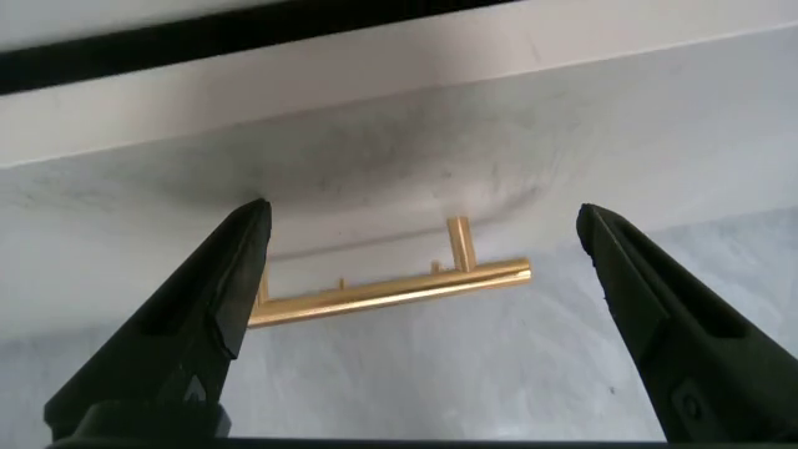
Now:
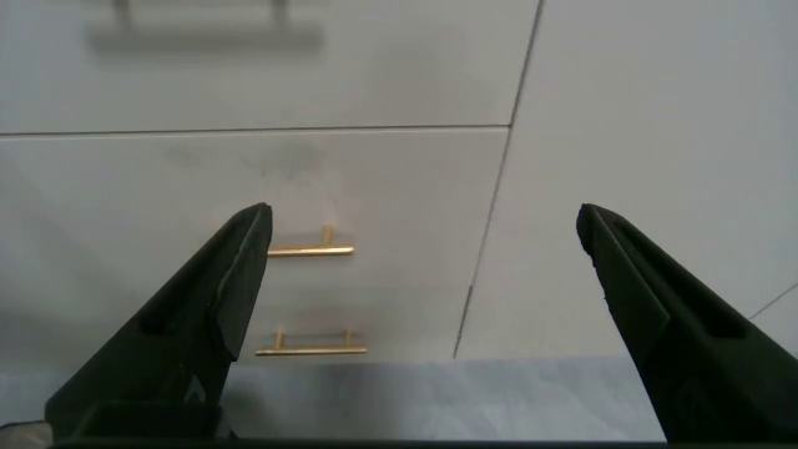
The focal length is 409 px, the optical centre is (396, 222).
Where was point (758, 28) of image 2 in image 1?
out of view
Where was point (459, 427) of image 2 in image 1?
[549, 324]
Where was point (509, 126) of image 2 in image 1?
out of view
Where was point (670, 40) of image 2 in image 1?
out of view
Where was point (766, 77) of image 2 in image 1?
out of view
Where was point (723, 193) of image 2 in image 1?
out of view
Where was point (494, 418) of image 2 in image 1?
[586, 309]
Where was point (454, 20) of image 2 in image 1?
out of view
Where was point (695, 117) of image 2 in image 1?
out of view
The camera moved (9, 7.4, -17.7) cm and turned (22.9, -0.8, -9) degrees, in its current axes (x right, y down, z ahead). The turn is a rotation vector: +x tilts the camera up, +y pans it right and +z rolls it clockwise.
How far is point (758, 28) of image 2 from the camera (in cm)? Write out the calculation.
Match in image 1: out of view, so can't triangulate
Depth ≈ 29.5 cm
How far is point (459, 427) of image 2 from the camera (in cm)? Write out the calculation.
Match in image 1: (549, 324)
Lens distortion: small
Without the rotation = (549, 324) rotated by (-22.9, 0.8, 9) degrees = (555, 562)
Disparity in y = 562 - 427 = 135 px
Pixels from centre = 562 - 222 = 340 px
Depth = (focal length · move down - pixels from centre · move ahead) / disparity = (409 · 7.4 - 340 · (-17.7)) / 135 = (3026.6 - (-6018)) / 135 = 9044.6 / 135 = 67.0 cm
